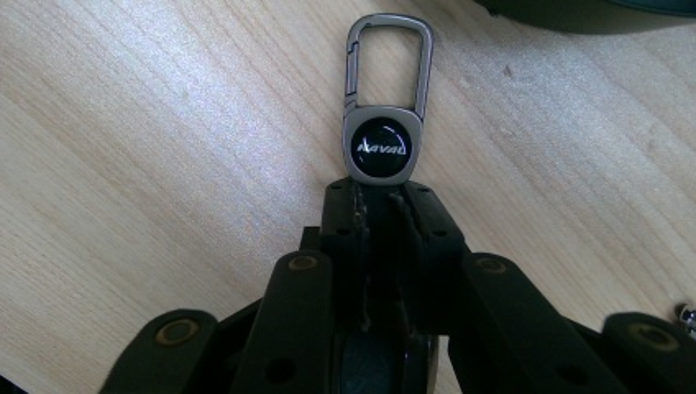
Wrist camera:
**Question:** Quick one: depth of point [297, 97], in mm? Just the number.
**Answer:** 98

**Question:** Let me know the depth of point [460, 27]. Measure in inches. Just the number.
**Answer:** 4

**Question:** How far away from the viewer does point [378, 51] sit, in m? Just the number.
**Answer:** 0.09

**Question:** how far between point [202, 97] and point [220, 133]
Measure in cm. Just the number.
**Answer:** 1

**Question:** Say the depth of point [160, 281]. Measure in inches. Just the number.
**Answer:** 5

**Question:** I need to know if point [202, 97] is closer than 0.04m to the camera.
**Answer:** no

